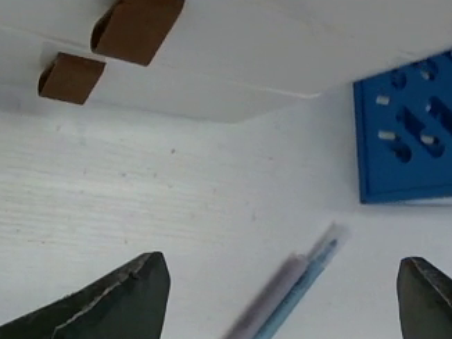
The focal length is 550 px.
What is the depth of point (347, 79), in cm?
27.0
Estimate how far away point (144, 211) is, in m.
0.315
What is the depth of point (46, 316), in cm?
9.9
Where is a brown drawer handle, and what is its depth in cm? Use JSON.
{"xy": [131, 34], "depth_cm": 18.8}
